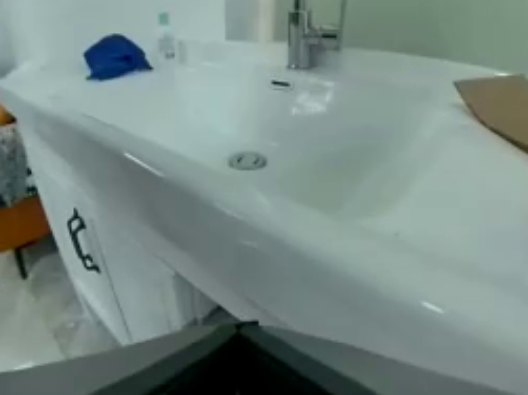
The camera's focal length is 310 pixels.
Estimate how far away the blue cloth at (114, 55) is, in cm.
71.4
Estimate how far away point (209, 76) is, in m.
0.641
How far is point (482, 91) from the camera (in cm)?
35.4
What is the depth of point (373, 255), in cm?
11.0
